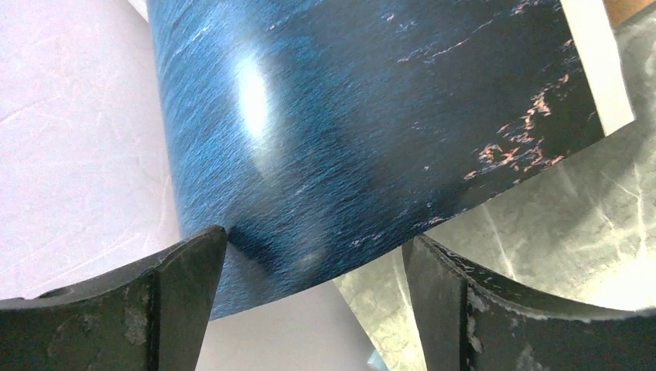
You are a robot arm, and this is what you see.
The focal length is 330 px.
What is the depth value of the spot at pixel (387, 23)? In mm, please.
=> The depth is 115 millimetres.
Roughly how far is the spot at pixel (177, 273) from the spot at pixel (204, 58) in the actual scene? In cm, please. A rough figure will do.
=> 9 centimetres or so.
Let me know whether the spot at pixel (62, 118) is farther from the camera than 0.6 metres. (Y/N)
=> N.
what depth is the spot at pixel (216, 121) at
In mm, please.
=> Roughly 139 millimetres.
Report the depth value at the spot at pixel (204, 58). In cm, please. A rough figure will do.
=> Estimated at 14 centimetres.
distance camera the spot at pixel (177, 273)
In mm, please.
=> Its depth is about 98 millimetres.
